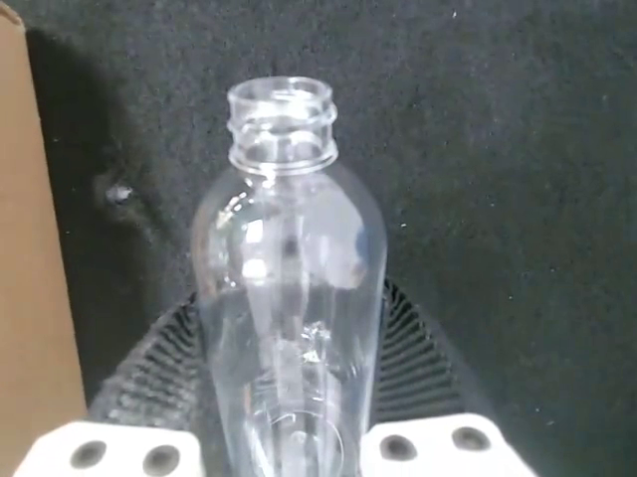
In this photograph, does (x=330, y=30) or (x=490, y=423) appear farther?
(x=330, y=30)

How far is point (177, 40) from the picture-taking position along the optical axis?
16.7cm

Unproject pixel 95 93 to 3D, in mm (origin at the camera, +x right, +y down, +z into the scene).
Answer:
(-81, -52, 168)

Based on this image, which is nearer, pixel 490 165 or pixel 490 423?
pixel 490 423

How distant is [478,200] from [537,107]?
0.040 metres

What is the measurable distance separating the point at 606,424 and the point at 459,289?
0.235 feet

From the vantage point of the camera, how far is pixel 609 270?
6.40 inches

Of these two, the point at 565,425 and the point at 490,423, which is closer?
the point at 490,423

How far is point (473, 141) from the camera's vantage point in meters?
0.164

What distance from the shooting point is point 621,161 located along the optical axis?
163 millimetres

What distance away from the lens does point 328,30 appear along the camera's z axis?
16.6 cm

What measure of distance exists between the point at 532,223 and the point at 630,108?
0.054 metres

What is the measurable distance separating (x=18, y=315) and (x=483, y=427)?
0.129 metres

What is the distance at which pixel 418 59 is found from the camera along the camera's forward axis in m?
0.165

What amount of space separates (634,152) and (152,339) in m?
0.172

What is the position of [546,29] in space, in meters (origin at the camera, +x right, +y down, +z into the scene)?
(0.085, -0.075, 0.164)

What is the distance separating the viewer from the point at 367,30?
6.51 inches

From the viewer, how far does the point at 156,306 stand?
6.55 inches

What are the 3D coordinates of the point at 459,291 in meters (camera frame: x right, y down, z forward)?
(0.053, 0.021, 0.164)

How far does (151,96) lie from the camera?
0.167m
